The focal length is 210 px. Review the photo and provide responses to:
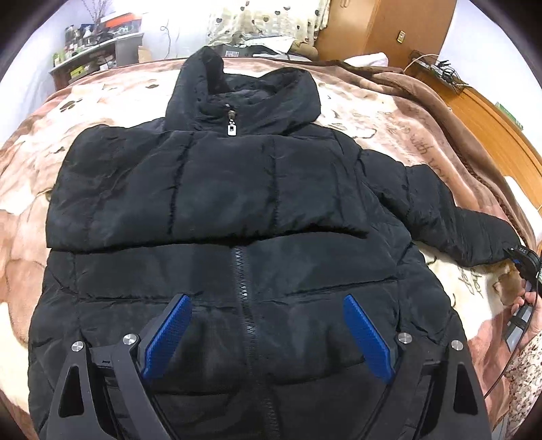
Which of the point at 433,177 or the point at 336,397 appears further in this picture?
the point at 433,177

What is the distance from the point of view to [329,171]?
0.772 ft

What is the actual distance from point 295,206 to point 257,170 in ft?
0.174

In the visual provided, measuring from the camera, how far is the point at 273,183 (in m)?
0.205

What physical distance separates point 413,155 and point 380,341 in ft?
1.831

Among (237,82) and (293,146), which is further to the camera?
(237,82)

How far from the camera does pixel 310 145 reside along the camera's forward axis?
24.6 cm

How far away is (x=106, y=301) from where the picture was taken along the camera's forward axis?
0.433 ft

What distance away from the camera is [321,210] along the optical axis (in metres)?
0.209

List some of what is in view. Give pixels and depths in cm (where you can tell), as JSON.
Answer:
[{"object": "bed blanket", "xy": [30, 189]}, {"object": "black puffer jacket", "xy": [236, 257], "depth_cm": 18.5}, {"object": "hood", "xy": [247, 91], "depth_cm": 32.4}]

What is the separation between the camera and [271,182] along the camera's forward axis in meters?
0.204

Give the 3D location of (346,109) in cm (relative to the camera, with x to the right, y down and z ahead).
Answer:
(22.8, -37.3, 50.5)

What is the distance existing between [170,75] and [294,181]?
0.721m

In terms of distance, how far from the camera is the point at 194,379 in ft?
0.391

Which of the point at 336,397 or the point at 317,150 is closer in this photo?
the point at 336,397

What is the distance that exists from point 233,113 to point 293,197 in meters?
0.181

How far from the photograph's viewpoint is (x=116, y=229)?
5.94 inches

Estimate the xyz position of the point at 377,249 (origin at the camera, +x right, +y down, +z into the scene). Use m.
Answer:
(0.121, 0.016, 0.212)
